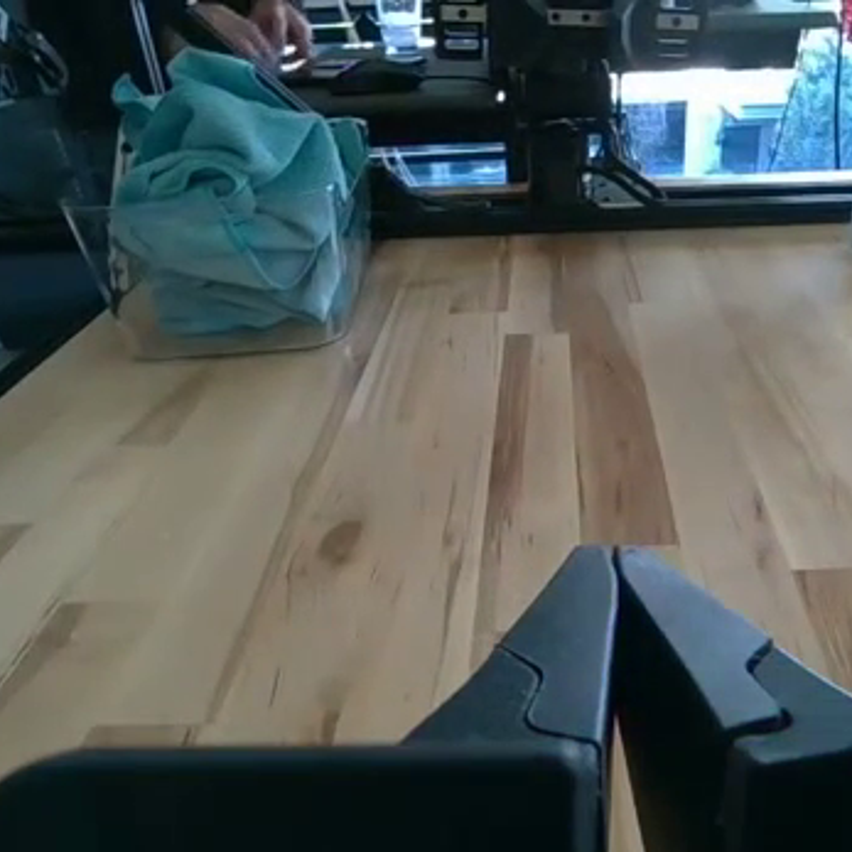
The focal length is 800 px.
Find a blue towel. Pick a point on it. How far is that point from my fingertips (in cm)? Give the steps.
Where the fingertips would meet: pixel (619, 579), depth ≈ 10.9 cm
Blue towel: pixel (241, 173), depth ≈ 45.7 cm
Ahead = object depth - fingertip depth = 45.7 - 10.9 = 34.8 cm
Right of the fingertips ≈ -18.3 cm
Down from the fingertips ≈ -17.4 cm
Distance = √(ahead² + right² + down²) = √(34.8² + (-18.3)² + (-17.4)²) = 43.0 cm
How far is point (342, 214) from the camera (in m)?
0.535
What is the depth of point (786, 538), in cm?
35.3
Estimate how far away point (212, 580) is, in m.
0.344
